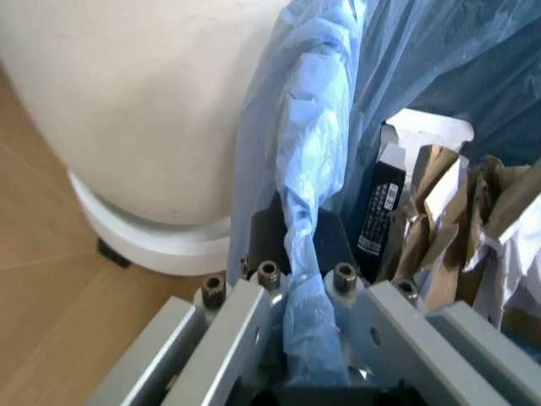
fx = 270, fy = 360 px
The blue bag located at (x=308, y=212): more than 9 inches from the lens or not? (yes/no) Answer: no
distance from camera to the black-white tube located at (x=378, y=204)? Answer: Its depth is about 7.5 inches.
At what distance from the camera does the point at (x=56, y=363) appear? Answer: The point at (x=56, y=363) sits about 14.6 inches away.
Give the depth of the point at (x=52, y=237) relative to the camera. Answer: Looks like 17.5 inches.
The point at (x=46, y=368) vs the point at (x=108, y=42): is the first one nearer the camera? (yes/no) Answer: no
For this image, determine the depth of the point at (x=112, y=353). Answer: Roughly 15.2 inches from the viewpoint.
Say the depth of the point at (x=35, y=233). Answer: Around 17.4 inches.
